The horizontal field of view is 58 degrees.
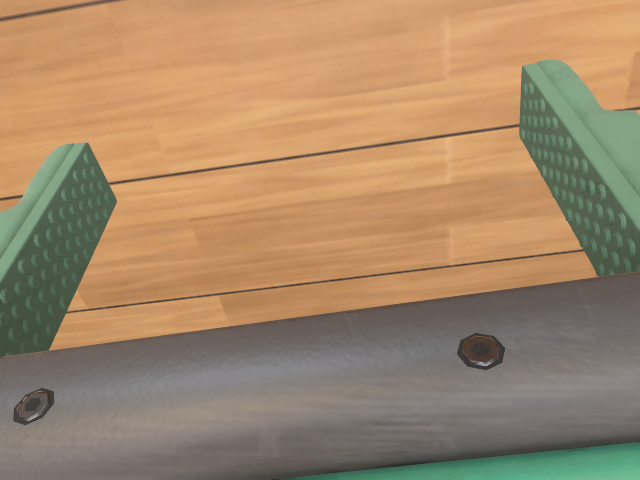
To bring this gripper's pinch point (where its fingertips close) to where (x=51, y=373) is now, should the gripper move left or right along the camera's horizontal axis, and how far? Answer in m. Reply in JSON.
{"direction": "left", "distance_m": 0.028}

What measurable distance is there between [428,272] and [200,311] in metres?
0.638

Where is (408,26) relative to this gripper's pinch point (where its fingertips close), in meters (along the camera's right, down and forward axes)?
(0.175, -0.386, 0.954)

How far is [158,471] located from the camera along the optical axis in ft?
0.184

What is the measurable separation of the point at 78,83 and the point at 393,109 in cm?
65.5

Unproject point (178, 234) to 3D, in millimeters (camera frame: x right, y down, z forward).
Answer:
(-353, -14, 1427)

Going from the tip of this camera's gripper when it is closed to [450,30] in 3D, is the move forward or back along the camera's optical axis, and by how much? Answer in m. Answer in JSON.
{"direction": "forward", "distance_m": 0.960}

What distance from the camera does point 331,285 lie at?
1540mm

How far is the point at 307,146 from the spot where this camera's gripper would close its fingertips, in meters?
1.135

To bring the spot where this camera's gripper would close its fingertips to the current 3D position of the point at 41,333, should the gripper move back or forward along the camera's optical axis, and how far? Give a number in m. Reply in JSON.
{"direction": "back", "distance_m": 0.033}

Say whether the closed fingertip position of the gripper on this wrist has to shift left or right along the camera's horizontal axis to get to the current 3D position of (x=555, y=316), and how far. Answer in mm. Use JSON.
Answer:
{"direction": "right", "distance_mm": 30}

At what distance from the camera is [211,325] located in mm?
1638

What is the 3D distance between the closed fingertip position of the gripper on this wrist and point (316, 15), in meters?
1.023

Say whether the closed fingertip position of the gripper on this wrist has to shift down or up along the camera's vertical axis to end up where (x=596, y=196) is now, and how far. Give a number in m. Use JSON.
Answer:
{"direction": "down", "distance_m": 0.019}

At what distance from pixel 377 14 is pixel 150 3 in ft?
1.407

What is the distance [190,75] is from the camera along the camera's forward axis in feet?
3.823

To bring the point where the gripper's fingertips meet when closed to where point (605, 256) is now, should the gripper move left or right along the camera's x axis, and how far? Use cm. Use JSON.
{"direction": "right", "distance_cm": 5.5}

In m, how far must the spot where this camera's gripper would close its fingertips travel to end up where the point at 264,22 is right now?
1.031

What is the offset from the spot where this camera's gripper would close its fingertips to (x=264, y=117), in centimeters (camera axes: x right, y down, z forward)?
(-11.5, -23.6, 107.5)

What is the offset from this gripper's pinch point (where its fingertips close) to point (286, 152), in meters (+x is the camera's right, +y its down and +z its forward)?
(-0.071, -0.169, 1.130)
